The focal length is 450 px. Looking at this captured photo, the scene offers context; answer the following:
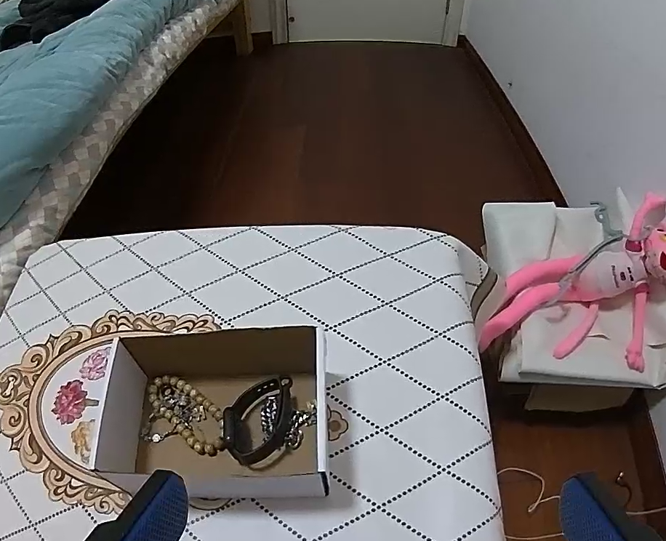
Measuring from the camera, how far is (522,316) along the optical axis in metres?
0.727

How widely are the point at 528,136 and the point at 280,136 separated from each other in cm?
83.9

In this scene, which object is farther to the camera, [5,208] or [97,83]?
[97,83]

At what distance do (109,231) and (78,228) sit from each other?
0.420 feet

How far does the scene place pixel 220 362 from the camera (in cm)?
38.4

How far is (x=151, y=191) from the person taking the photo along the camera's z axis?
4.358 ft

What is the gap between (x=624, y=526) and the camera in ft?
0.217

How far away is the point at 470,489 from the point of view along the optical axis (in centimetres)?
32.3

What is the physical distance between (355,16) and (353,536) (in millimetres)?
2308

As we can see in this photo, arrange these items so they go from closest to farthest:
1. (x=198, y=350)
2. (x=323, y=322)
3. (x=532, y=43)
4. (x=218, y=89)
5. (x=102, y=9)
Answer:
(x=198, y=350), (x=323, y=322), (x=102, y=9), (x=532, y=43), (x=218, y=89)

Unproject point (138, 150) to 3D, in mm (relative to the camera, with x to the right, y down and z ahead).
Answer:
(-709, -460, 1499)

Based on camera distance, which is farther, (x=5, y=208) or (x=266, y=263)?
(x=5, y=208)

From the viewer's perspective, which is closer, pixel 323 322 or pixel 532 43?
pixel 323 322

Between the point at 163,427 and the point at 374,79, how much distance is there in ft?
5.802

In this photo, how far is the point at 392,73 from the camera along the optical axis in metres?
1.865

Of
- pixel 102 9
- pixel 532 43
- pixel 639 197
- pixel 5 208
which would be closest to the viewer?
pixel 5 208

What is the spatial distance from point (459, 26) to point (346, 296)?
2.152 metres

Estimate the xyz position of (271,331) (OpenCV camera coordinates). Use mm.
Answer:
(-49, 48, 354)

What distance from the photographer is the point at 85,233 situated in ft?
3.993

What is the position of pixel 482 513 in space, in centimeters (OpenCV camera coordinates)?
(12.0, 19.3, 30.8)

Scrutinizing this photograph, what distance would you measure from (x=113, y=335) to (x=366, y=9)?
2132 mm

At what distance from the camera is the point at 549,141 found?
4.040ft

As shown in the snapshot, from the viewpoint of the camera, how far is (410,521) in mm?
310
